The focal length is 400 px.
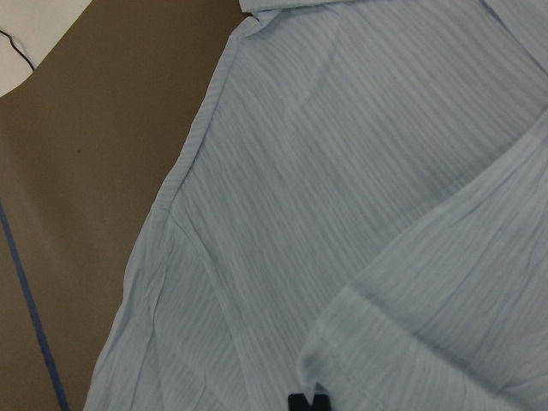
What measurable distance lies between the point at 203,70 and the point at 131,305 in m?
0.191

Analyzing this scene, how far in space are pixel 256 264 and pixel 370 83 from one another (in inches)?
5.42

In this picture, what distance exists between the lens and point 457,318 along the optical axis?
0.669 feet

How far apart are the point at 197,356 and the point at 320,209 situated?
5.39 inches

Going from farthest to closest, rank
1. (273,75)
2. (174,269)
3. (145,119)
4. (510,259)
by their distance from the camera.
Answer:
(145,119) → (174,269) → (273,75) → (510,259)

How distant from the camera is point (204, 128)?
11.76 inches

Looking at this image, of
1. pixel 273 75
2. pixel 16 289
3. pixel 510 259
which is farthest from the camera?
pixel 16 289

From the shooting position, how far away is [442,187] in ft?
0.727

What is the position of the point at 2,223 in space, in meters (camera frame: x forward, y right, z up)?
(0.397, -0.274, -0.019)

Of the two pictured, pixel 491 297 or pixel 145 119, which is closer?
pixel 491 297

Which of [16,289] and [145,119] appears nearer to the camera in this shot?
[145,119]

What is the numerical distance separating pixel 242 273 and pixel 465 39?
7.78 inches

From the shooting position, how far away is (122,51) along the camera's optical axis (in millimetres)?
346

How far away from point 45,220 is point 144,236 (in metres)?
0.124

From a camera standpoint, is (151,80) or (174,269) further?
(151,80)

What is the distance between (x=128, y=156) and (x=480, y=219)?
266mm

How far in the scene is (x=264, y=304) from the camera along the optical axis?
0.262m

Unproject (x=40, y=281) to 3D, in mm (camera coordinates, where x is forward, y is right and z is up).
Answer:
(363, -215, -71)

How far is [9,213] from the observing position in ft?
1.293

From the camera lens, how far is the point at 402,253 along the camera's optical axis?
0.711ft

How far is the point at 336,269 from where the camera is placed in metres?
0.242

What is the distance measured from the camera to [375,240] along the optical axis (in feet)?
0.768

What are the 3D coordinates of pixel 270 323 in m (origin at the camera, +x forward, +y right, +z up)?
(0.259, -0.003, -0.078)
